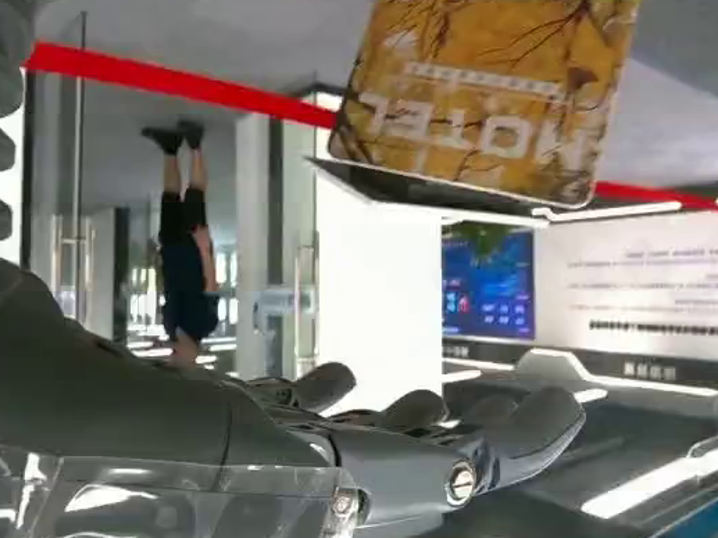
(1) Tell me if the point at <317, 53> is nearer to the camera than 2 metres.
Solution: No.
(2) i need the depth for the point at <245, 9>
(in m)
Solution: Roughly 2.49 metres.
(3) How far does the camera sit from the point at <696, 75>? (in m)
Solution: Roughly 3.08 metres.
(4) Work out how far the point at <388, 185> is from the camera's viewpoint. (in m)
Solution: Roughly 1.19 metres.
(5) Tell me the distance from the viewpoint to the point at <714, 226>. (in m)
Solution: Roughly 6.12 metres.
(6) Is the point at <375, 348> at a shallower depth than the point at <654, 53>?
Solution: No.
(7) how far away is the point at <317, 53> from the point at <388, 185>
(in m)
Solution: Roughly 1.95 metres.
